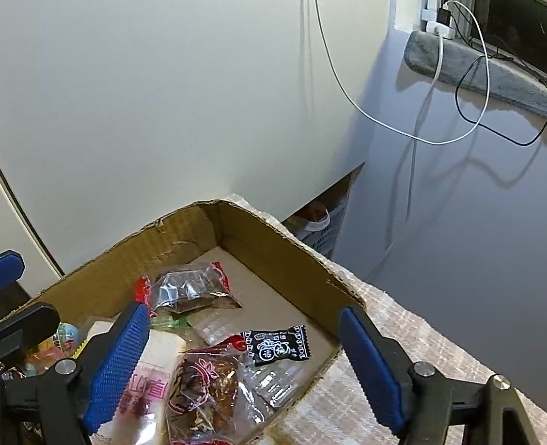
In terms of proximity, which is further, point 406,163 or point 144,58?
point 406,163

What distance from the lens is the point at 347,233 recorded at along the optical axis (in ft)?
2.76

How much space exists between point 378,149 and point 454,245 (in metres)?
0.28

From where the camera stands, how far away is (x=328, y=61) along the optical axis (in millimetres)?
388

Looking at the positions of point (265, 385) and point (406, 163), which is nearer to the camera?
point (265, 385)

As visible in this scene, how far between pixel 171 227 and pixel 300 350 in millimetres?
150

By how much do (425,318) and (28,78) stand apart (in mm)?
938

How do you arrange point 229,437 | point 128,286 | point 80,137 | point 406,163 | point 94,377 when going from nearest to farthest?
point 94,377, point 229,437, point 80,137, point 128,286, point 406,163

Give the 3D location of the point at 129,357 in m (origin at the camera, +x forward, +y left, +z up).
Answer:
(0.086, 0.048, -0.046)

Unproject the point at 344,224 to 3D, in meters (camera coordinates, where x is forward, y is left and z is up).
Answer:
(0.835, -0.203, -0.006)

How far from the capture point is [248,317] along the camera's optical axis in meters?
0.24

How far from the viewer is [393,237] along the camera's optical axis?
0.72 meters

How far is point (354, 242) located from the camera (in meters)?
0.84

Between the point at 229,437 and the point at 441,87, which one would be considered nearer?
the point at 229,437

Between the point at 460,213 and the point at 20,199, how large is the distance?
716 millimetres

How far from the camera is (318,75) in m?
0.39

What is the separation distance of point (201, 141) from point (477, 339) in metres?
0.82

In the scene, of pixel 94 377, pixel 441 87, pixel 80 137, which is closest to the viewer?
pixel 94 377

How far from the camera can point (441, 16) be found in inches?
19.30

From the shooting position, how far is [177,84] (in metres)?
0.24

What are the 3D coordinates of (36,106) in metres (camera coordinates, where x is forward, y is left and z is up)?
(0.154, 0.170, 0.087)

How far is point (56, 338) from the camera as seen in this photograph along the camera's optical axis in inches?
7.08

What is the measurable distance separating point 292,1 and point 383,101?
352mm
